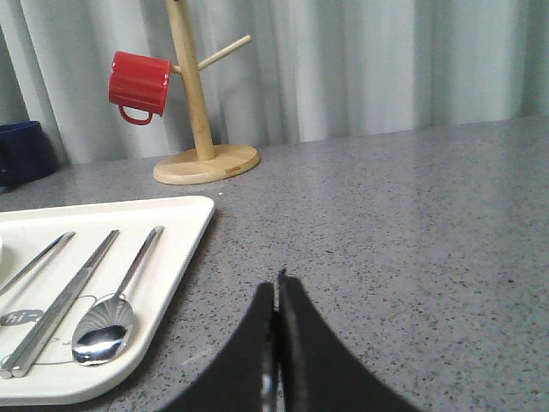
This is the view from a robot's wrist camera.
Query: Relative to the camera, is the spot at 239,195 nearer than the spot at 173,275?
Result: nope
Query: Relative to the camera, is the spot at 48,319 nearer than the spot at 426,356?
Result: nope
Query: Relative to the camera, is the spot at 448,256 nearer than the spot at 37,100?
Result: yep
